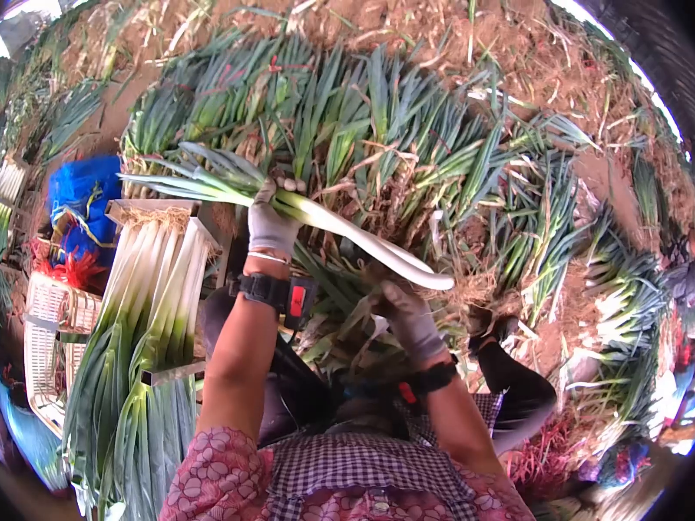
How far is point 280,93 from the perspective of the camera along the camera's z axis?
2.523 ft

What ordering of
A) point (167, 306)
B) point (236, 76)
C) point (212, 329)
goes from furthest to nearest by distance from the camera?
point (236, 76), point (167, 306), point (212, 329)

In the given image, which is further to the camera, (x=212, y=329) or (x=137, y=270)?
(x=137, y=270)

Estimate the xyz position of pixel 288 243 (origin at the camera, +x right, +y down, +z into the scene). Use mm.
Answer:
(-80, -22, 352)

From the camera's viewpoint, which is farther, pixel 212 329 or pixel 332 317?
pixel 332 317

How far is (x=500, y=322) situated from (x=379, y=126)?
2.436 ft

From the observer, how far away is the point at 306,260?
27.90 inches

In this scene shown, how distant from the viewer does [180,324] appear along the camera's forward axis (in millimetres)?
470

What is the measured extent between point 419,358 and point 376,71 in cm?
94.1

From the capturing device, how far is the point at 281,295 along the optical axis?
33.0 centimetres

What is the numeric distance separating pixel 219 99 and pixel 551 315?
149.2 centimetres

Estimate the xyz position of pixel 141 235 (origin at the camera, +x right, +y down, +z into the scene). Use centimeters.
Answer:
(-48.5, -5.4, 49.2)

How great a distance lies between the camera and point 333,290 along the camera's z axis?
2.196 ft

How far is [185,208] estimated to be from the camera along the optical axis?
511mm

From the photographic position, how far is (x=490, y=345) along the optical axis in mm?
683

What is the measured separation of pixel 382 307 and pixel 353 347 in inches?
8.93

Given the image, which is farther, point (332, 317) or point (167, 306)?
point (332, 317)

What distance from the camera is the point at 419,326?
1.169ft

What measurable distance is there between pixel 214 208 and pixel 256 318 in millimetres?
603

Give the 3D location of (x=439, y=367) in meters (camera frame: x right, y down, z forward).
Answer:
(0.137, 0.157, 0.353)

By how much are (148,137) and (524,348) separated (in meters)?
1.52

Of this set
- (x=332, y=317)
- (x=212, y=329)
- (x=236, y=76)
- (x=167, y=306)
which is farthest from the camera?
(x=236, y=76)

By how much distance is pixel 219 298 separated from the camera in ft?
1.20
